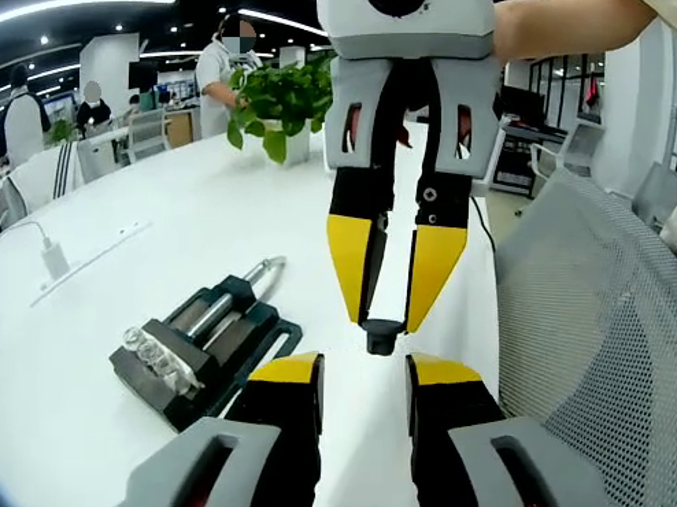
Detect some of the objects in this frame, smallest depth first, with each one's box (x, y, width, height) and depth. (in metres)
- white power strip: [30, 221, 121, 86], 0.421 m
- green potted plant: [227, 55, 106, 109], 0.648 m
- gray mesh chair: [530, 121, 73, 59], 1.551 m
- gray mesh chair: [127, 110, 43, 53], 2.384 m

